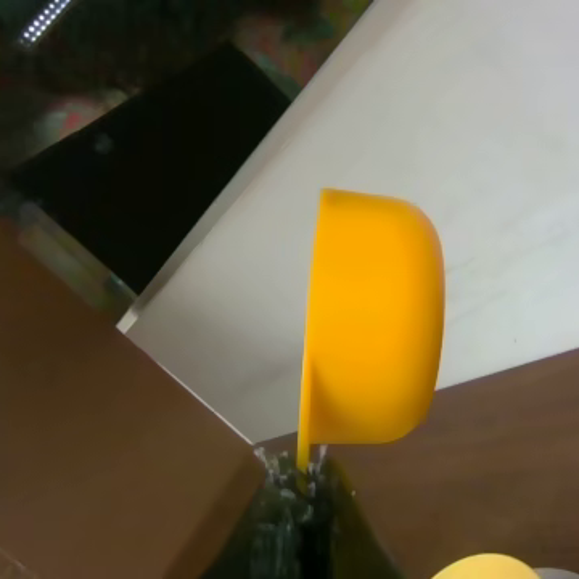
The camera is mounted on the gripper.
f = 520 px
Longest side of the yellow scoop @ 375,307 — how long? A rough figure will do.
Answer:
approximately 5 centimetres
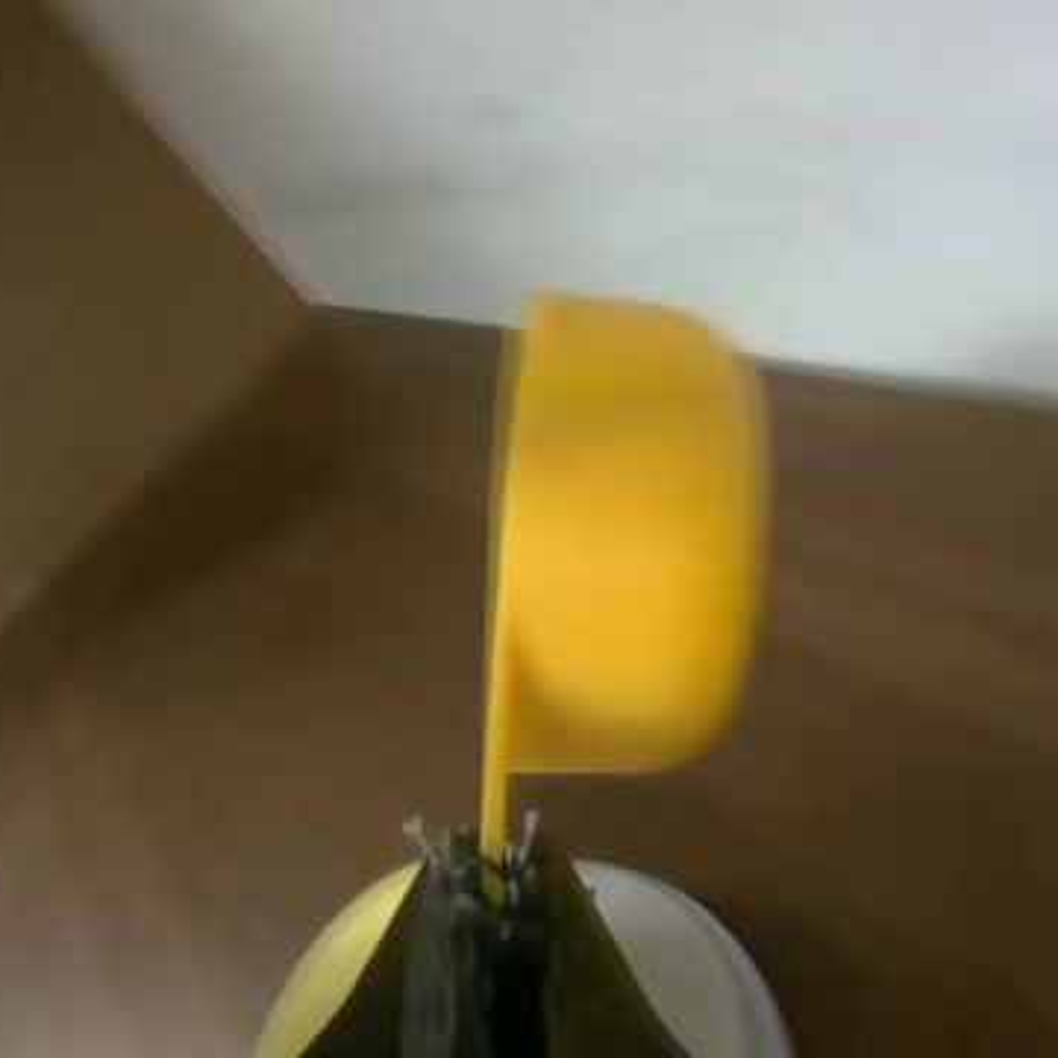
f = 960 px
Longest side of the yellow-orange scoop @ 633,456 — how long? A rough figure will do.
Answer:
approximately 6 centimetres
